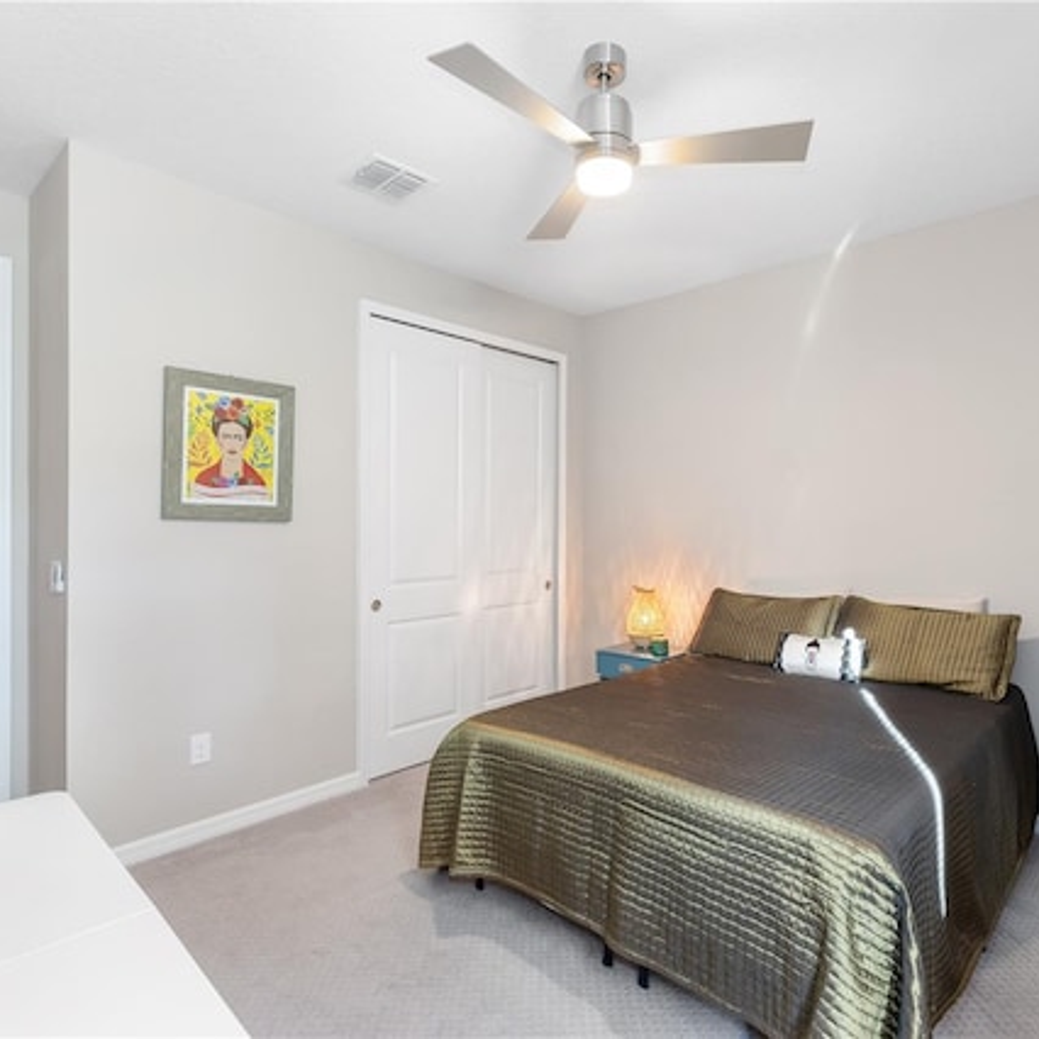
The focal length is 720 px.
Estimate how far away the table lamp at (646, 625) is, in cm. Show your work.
Edges: (640, 586), (649, 656)
Physical size: about 37.7 cm
Apparent size = sqrt((649 - 640)^2 + (656 - 586)^2) = 71 px
Distance = focal length * physical size / apparent size = 720 * 37.7 / 71 = 382.3 cm
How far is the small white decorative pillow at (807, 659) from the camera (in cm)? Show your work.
Edges: (777, 654), (845, 659)
Physical size: about 28.2 cm
Apparent size = sqrt((845 - 777)^2 + (659 - 654)^2) = 68 px
Distance = focal length * physical size / apparent size = 720 * 28.2 / 68 = 298.6 cm
